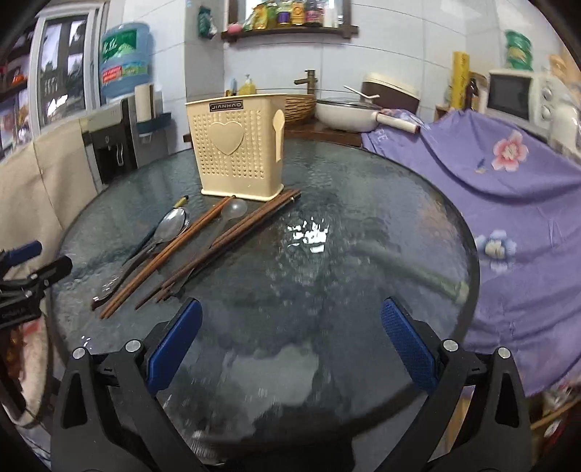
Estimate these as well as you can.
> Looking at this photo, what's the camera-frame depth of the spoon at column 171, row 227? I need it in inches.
9.9 inches.
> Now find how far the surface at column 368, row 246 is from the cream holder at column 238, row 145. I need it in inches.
8.5 inches.
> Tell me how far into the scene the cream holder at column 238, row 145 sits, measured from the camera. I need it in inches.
11.3 inches.
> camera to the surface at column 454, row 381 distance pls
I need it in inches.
1.7 inches.
